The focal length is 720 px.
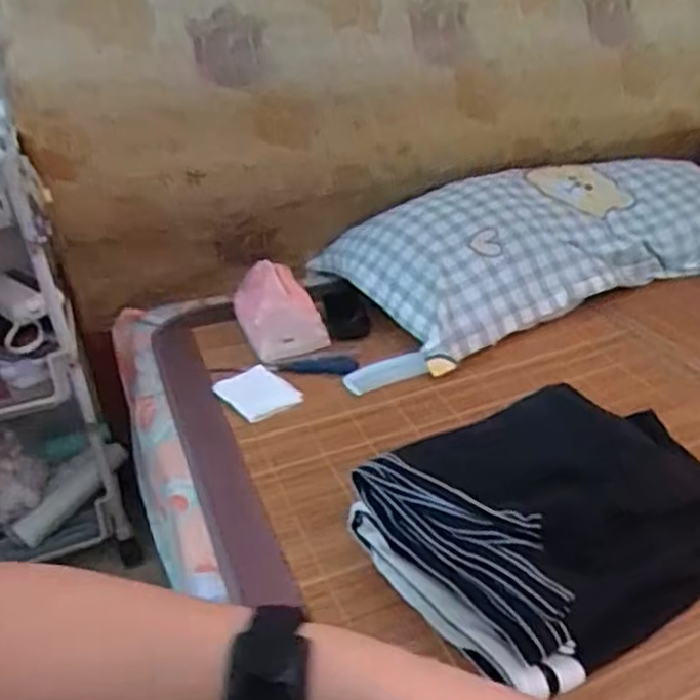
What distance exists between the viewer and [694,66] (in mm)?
1231

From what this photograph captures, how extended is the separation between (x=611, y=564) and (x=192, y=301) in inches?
27.80

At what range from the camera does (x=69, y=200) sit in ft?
3.001

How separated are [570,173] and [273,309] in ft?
1.845

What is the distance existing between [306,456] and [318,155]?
0.453 m

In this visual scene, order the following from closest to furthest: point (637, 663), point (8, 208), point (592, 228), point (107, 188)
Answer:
point (637, 663), point (8, 208), point (107, 188), point (592, 228)

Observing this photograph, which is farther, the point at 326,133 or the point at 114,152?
the point at 326,133

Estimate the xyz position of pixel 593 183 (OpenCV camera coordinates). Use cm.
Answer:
(38.5, -26.2, 111.0)

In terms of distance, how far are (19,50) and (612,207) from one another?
2.727ft

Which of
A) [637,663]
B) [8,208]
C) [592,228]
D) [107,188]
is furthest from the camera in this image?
[592,228]

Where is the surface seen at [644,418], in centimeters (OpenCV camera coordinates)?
(28.9, 6.7, 69.4)

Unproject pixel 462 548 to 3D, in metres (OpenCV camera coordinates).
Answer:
(0.086, 0.151, 0.547)

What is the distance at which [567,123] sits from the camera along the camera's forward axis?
111.9 centimetres

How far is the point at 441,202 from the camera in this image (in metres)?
1.038

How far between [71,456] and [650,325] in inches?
33.50

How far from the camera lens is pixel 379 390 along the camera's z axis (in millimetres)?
842

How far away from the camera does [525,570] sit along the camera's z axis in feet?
1.684

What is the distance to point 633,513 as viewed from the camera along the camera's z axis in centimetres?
52.6

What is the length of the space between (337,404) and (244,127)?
1.232 feet

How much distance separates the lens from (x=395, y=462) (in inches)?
24.65

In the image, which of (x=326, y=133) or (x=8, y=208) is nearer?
(x=8, y=208)

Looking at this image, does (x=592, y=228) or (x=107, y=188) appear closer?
(x=107, y=188)

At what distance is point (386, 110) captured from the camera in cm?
100.8
